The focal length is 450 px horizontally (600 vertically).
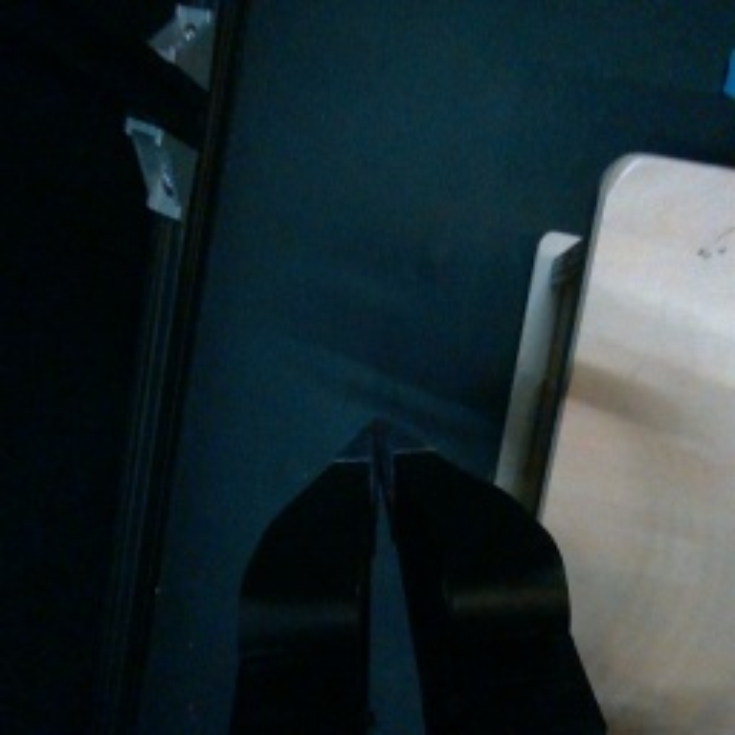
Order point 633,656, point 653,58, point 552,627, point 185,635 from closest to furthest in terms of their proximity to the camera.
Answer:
point 552,627 → point 633,656 → point 653,58 → point 185,635

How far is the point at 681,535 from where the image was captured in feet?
0.370

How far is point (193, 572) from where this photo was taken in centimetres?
29.0

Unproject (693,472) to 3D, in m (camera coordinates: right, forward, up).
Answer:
(0.081, 0.111, -0.019)

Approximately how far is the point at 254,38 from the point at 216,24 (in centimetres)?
2.2

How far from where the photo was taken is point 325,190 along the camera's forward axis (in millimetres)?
251

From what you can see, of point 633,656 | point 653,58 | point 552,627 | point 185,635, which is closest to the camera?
point 552,627

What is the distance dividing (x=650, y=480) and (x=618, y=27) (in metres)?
0.181

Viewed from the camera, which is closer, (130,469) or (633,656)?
(633,656)

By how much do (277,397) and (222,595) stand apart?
0.346 feet

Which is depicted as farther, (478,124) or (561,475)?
(478,124)

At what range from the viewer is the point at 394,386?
251 millimetres

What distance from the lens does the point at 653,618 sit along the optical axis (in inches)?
4.56

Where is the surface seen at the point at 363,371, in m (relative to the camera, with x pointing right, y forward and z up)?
(-0.003, 0.255, 0.000)

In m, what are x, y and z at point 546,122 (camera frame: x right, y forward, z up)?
(0.089, 0.223, 0.093)

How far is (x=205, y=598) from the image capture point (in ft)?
0.950

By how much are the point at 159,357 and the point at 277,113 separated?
5.15 inches

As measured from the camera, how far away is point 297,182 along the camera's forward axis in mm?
254

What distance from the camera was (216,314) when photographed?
273 millimetres

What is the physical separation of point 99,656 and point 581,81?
37.2cm

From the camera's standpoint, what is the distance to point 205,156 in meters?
0.263

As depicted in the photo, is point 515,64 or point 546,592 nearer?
point 546,592

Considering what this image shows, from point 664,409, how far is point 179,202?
0.255m
